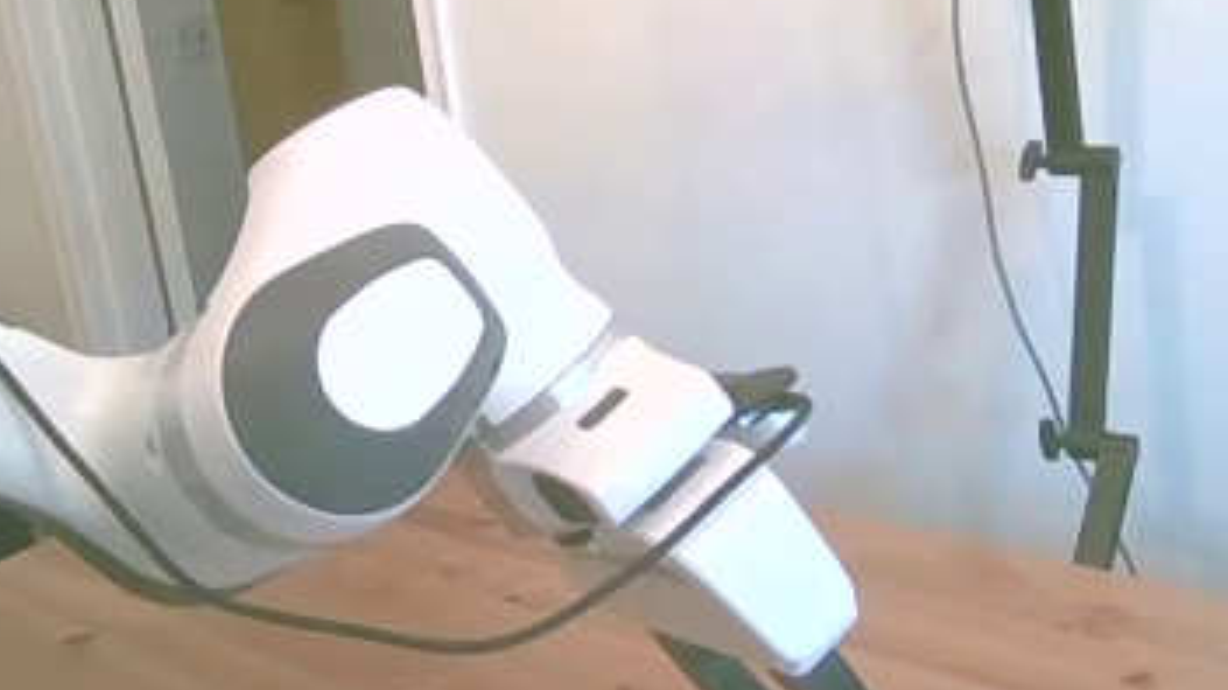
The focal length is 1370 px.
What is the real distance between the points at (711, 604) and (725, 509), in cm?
4.5
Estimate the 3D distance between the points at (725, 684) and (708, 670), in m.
0.011
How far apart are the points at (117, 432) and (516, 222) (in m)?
0.165
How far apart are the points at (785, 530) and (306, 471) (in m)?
0.165
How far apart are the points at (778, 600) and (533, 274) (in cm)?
14.6
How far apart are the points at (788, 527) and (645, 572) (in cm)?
8.3
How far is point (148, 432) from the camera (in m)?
0.477
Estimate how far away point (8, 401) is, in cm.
49.4
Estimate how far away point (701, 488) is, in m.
0.474
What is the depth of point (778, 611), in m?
0.465
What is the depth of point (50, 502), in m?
0.504
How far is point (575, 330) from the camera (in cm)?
51.8
